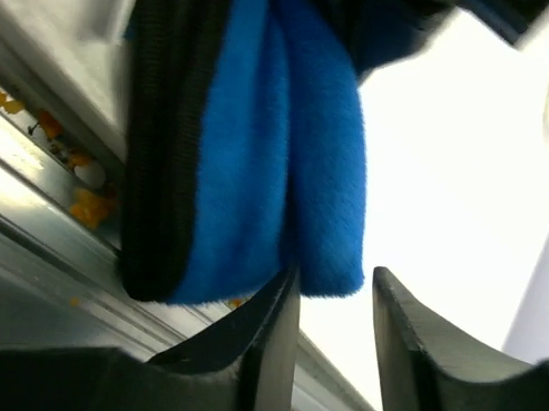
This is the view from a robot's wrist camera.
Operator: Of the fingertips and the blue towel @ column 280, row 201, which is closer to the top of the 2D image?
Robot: The blue towel @ column 280, row 201 is nearer the top of the 2D image than the fingertips.
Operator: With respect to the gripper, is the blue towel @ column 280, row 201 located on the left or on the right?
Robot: The blue towel @ column 280, row 201? left.
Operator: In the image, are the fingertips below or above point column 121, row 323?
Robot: The fingertips appear above point column 121, row 323 in the image.
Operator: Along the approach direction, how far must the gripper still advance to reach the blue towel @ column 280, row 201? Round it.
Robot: Still 0.02 m.
